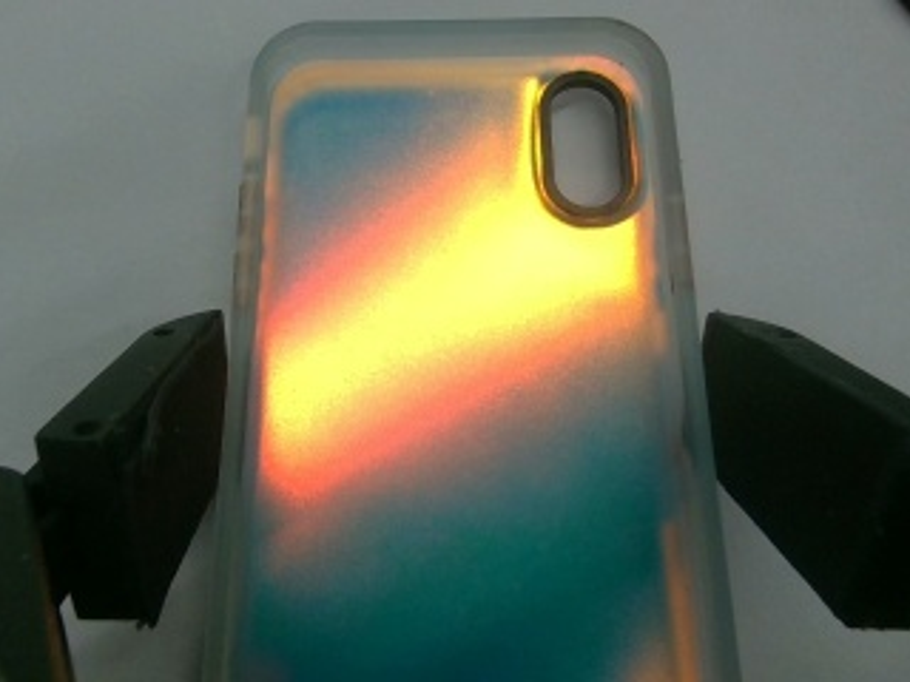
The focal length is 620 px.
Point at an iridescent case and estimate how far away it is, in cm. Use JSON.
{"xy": [464, 370], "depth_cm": 8.9}
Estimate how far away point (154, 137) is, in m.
0.12
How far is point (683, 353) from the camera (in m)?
0.09
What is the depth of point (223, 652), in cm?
7.9
